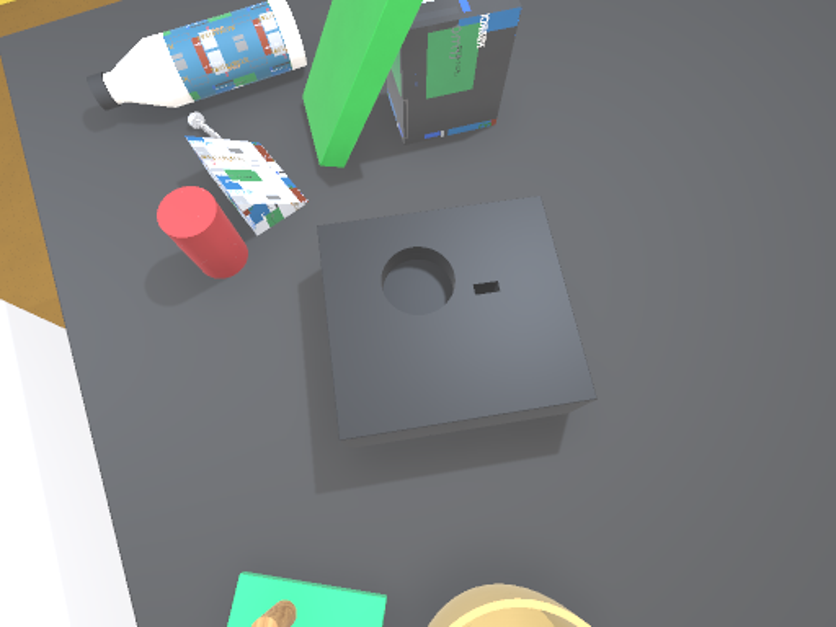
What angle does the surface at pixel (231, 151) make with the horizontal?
approx. 43°
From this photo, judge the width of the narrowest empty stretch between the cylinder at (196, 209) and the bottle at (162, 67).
approx. 13.4 cm
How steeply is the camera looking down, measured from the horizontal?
approx. 71°
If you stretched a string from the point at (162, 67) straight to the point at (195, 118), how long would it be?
approx. 4.7 cm
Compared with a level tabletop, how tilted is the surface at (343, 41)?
approx. 64°
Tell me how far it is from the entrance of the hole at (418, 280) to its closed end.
approx. 2.1 cm
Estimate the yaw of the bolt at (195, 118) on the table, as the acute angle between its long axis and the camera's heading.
approx. 49°
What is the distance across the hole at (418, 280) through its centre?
approx. 5.4 cm
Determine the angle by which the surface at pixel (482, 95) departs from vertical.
approx. 0°
